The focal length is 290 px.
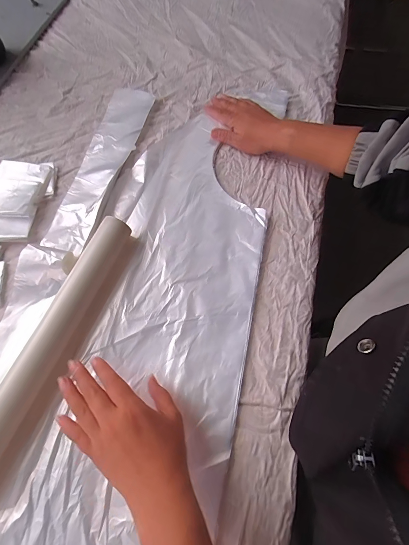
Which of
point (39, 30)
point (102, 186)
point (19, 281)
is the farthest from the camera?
point (39, 30)

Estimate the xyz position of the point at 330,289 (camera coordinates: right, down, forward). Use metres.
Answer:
(0.323, 0.043, 0.741)

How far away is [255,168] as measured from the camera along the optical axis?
465mm

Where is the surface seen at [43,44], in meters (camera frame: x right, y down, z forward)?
(-0.327, -0.462, 0.586)

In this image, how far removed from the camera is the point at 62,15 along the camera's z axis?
62.4 centimetres

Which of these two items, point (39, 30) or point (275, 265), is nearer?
point (275, 265)

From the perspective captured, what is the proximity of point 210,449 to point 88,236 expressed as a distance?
31.1cm

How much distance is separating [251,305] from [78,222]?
0.270 metres

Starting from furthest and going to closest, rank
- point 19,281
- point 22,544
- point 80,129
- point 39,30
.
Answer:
point 39,30, point 80,129, point 19,281, point 22,544

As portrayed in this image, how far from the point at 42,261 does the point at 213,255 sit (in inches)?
8.72

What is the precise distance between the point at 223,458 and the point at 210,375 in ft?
0.276

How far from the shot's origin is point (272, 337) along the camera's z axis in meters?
0.362

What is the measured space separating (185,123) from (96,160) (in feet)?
0.529

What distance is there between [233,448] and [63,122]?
1.853 feet

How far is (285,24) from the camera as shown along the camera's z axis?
0.591 metres

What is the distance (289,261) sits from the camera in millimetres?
403

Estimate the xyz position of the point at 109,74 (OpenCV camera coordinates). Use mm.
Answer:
(-180, -376, 550)

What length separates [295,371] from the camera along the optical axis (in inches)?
13.73

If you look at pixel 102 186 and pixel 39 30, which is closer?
pixel 102 186

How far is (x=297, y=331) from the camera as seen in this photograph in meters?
0.368

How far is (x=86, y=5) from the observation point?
0.635 m

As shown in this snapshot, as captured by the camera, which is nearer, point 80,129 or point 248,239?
point 248,239

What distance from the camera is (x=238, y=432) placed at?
32.1cm
